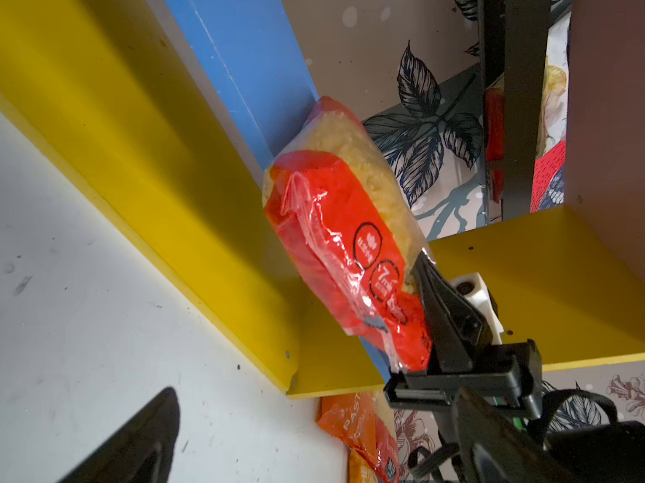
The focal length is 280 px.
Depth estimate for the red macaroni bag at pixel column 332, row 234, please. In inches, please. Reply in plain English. The camera is 5.5 inches from the red macaroni bag at pixel column 332, row 234.
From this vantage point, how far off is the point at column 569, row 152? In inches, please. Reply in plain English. It's about 13.6 inches away.
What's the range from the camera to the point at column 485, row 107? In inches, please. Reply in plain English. 13.6 inches from the camera.
